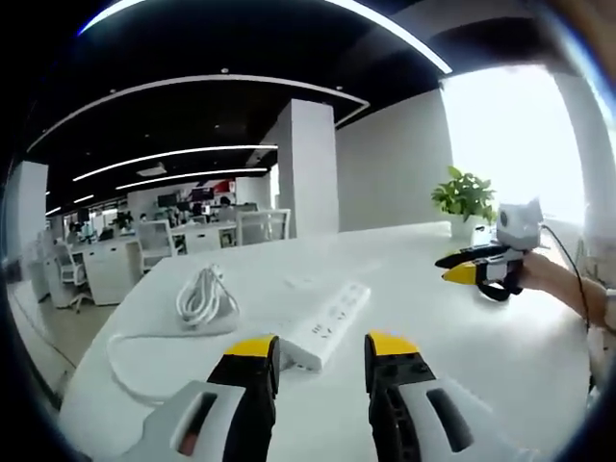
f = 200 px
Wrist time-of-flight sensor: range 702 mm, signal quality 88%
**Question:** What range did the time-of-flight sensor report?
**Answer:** 702 mm

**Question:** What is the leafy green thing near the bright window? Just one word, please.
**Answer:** Plant

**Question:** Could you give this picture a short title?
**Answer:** Robot gripper in a bright office

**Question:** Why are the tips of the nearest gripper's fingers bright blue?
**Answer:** They're yellow, not blue.

**Question:** depth of the white power strip at pixel [329, 322]
**Answer:** About 0.24 meters

**Question:** depth from camera for the potted plant at pixel [465, 197]
**Answer:** About 0.75 meters

**Question:** Which lies at the greater depth: pixel [180, 197] or the white desk at pixel [452, 356]?
**Answer:** Pixel [180, 197]

